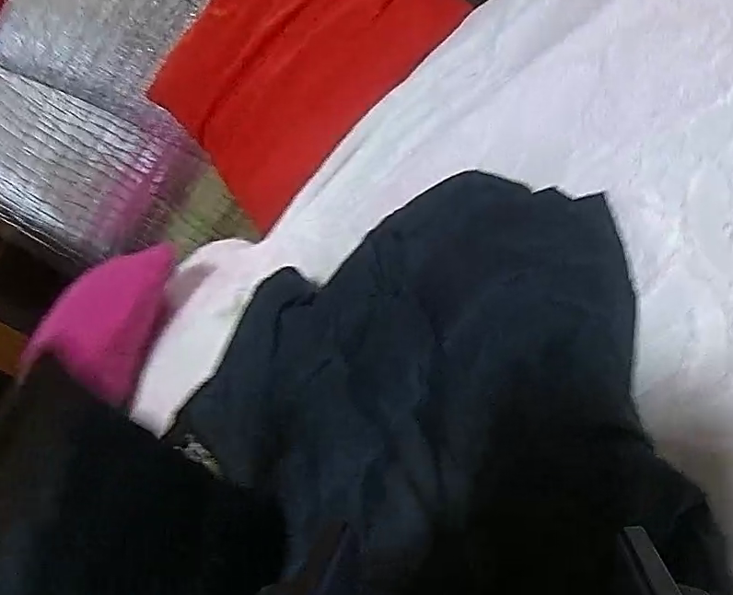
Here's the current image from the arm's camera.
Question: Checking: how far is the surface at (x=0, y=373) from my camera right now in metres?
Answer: 0.916 metres.

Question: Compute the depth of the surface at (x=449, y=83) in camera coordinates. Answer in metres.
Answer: 0.471 metres.

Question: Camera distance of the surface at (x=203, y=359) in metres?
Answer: 0.588 metres.

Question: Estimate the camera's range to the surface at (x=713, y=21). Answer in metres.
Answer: 0.238 metres.

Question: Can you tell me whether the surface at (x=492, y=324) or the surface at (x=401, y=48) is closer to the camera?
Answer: The surface at (x=492, y=324).

